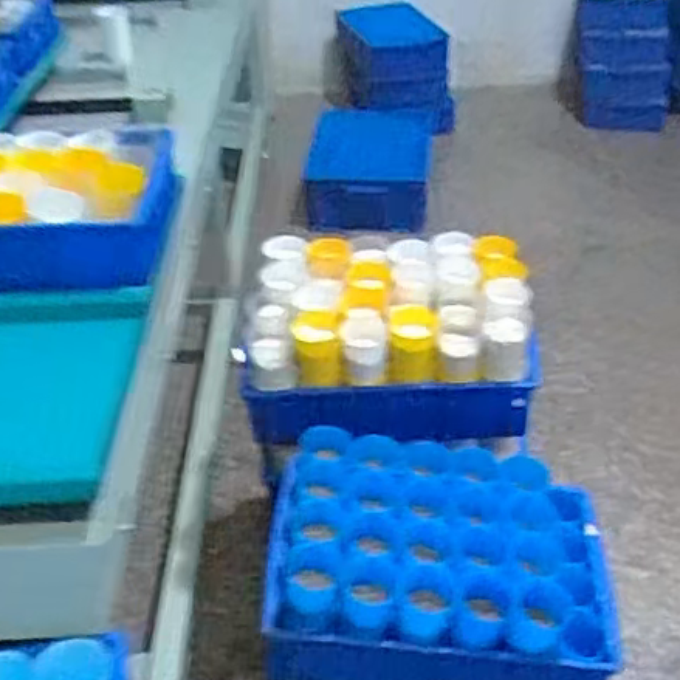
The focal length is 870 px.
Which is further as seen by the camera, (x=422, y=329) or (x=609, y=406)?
(x=609, y=406)

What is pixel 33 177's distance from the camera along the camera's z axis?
1131 millimetres

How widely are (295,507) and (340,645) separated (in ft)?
0.531

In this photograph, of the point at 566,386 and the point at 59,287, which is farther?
the point at 566,386

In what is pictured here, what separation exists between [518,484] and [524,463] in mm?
44

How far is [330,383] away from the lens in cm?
117.7

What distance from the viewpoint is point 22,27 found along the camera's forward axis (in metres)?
1.715

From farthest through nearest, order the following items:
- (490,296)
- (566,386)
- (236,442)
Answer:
(566,386) → (236,442) → (490,296)

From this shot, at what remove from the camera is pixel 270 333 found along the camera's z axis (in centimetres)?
120.6

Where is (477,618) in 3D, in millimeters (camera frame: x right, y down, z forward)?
(150, 302, 940)

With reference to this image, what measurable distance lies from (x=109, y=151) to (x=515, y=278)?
59.0cm

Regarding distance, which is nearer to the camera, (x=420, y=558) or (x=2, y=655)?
(x=2, y=655)

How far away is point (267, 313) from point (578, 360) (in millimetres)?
942

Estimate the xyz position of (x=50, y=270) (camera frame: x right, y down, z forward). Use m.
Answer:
(-0.344, -0.083, 1.061)

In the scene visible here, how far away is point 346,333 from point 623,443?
0.793m

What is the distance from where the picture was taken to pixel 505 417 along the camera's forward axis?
1.201 metres

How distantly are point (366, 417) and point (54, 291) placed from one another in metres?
0.434

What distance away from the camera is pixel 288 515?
1.015m

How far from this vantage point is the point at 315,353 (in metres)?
1.154

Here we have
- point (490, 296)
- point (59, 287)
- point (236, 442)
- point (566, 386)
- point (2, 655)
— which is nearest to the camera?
point (2, 655)

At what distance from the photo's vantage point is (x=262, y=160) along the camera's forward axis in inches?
107.31

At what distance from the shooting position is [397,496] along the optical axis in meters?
1.054

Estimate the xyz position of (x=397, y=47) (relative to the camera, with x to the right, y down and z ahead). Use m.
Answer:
(0.175, -0.885, 2.636)
